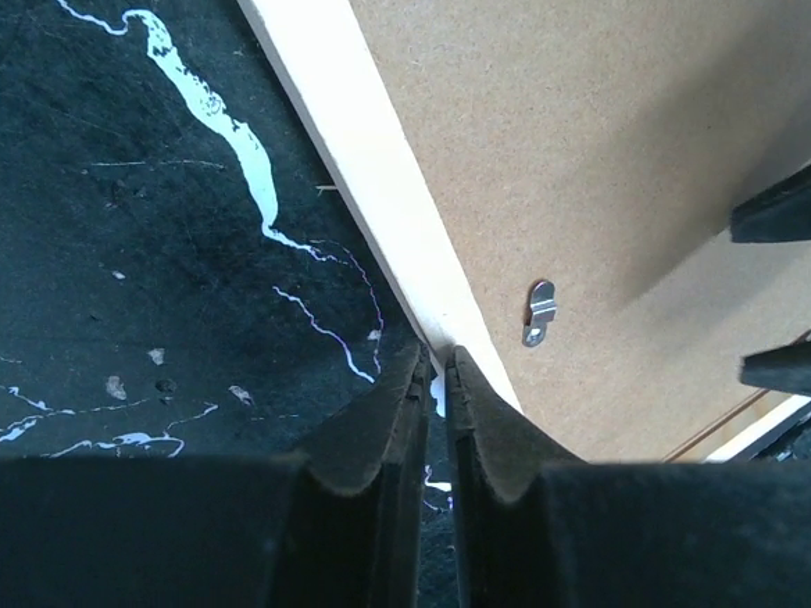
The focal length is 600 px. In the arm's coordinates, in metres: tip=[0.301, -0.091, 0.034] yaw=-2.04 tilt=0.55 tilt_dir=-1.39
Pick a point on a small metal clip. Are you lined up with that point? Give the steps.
Small metal clip: at (539, 313)
Going straight down, the gripper lands at: (405, 313)
Error right in the image: about 0.037 m
Error up in the image: about -0.004 m
Image right, in the arm's axes = (cos(yaw), sin(yaw)) = (cos(-2.04), sin(-2.04)) = (-0.452, -0.892)
Image up, in the arm's axes = (-sin(yaw), cos(yaw)) = (0.892, -0.452)
Move = error right * image right + error up * image up = 0.037 * (-0.452, -0.892) + (-0.004) * (0.892, -0.452) = (-0.020, -0.031) m
New position = tip + move = (0.301, -0.091) + (-0.020, -0.031) = (0.281, -0.122) m
Length of the move = sqrt((-0.020)^2 + (-0.031)^2) = 0.037 m
Lined up (within 0.02 m)? 0.037 >= 0.02, so no
